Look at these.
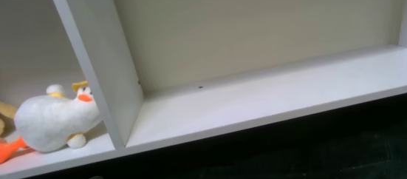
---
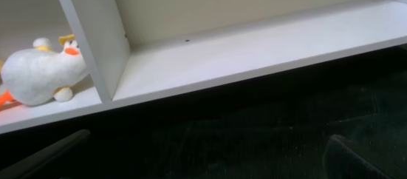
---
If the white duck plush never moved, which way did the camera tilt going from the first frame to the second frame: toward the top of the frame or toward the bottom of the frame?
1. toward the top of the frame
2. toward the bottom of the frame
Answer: 2
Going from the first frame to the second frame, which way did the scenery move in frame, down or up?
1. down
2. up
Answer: 2
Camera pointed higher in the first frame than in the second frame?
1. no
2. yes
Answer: 2
